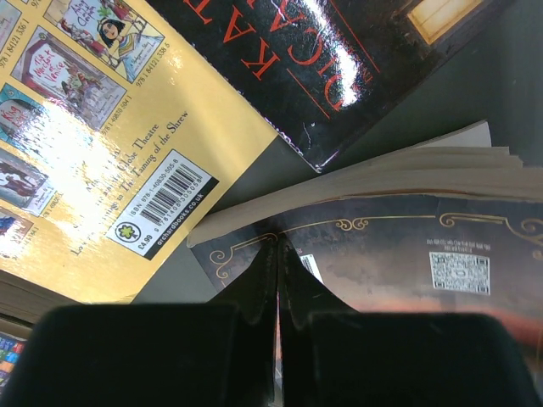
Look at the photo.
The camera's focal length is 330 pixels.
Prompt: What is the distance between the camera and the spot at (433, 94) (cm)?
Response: Roughly 14.1 cm

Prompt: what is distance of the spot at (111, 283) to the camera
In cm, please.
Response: Roughly 16.1 cm

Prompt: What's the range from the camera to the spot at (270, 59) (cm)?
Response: Roughly 10.8 cm

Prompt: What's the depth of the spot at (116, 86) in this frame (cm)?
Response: Roughly 11.9 cm

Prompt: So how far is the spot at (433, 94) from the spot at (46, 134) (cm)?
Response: Roughly 15.6 cm

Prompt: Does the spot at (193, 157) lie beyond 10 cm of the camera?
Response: Yes

